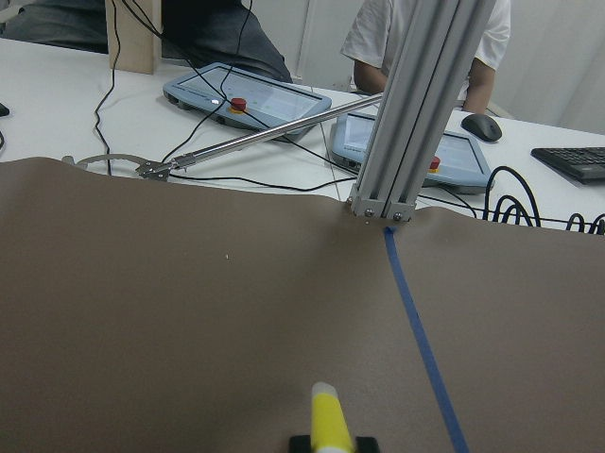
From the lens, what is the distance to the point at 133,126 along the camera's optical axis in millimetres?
776

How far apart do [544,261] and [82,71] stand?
0.934m

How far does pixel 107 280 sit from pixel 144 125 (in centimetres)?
51.3

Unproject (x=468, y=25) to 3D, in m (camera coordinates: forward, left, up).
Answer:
(0.368, -0.139, 0.171)

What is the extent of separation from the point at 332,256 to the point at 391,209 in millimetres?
97

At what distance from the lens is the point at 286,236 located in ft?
1.408

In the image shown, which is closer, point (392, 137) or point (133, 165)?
point (392, 137)

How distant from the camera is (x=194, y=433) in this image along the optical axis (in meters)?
0.261

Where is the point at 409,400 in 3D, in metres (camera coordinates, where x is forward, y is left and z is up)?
(0.307, -0.075, -0.121)

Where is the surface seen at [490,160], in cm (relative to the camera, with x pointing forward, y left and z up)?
(95.5, -40.8, 14.7)

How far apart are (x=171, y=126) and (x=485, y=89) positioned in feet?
3.924

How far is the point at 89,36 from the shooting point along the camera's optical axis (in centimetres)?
108.4

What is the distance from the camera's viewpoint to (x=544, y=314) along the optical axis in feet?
1.337

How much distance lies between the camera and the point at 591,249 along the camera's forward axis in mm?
518

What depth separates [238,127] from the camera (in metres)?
0.839

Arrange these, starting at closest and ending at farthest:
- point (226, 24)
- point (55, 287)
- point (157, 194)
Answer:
1. point (55, 287)
2. point (157, 194)
3. point (226, 24)

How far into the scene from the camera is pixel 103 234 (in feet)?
1.259

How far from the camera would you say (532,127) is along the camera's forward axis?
1191 millimetres

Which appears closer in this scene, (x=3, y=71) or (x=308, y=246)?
(x=308, y=246)

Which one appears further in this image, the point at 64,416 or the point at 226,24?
the point at 226,24

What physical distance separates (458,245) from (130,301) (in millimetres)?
329

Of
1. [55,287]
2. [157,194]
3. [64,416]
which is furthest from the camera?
[157,194]

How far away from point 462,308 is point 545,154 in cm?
77.4
